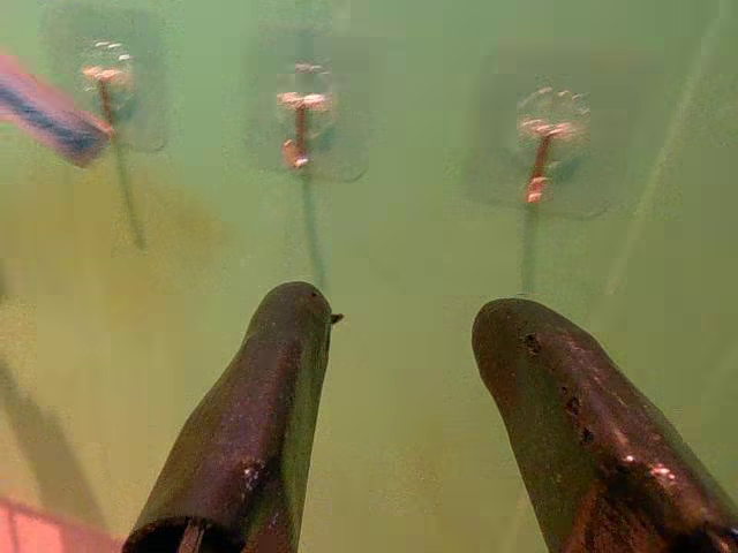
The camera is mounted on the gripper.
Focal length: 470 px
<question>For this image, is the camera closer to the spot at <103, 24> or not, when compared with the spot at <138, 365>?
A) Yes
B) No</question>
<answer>A)</answer>
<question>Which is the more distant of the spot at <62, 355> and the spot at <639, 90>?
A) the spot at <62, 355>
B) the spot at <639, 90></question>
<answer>A)</answer>
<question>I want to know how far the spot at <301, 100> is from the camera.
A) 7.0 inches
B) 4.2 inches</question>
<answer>A)</answer>
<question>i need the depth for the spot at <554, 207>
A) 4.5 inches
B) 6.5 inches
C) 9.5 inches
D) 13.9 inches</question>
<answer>B)</answer>
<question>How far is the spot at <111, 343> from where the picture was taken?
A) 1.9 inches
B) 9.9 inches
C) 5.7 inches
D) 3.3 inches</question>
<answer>B)</answer>
